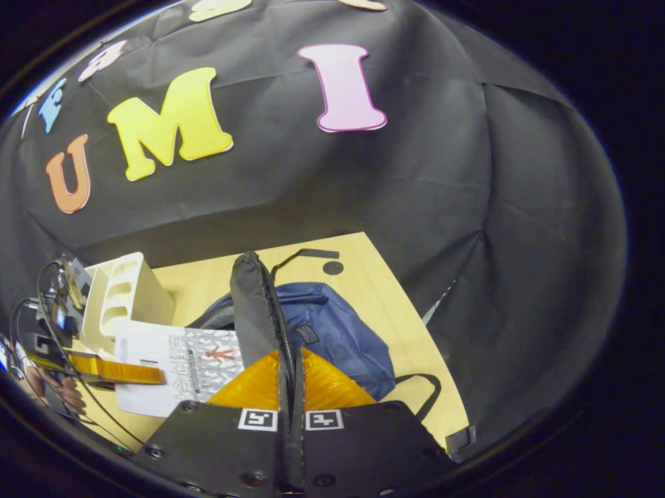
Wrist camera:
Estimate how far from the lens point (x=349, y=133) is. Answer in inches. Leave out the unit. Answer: 19.6
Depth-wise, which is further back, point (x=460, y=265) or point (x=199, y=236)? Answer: point (x=460, y=265)
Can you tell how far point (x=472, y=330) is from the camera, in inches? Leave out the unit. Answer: 27.0
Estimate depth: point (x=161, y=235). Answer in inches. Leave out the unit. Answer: 22.7
